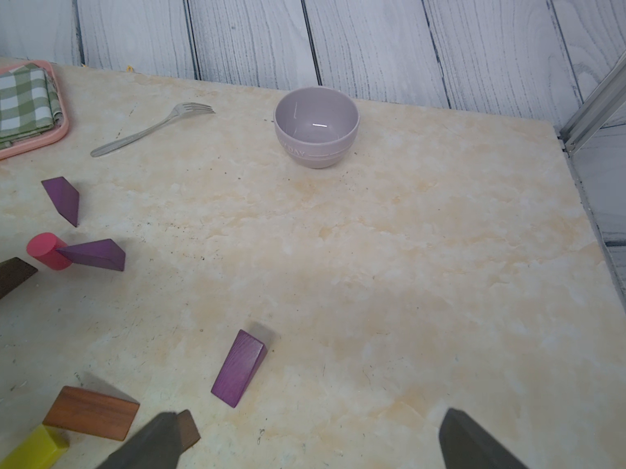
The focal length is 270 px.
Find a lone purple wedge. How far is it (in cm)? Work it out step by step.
Location: (241, 367)
Opposite edges: (224, 361), (253, 377)
Size in pixels = √((253 − 224)² + (377 − 361)²) = 33 px
Actual size ≈ 3.1 cm
Depth = focal length × actual size / size in pixels = 270 × 3.1 / 33 = 25.4 cm
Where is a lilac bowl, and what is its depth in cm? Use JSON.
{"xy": [316, 128], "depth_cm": 40.4}
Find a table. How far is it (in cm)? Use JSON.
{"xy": [435, 254], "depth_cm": 34.1}
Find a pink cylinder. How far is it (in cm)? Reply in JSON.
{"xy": [46, 250], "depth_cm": 29.8}
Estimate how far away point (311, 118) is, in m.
0.399
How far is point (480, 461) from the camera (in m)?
0.072
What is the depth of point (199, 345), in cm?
28.7
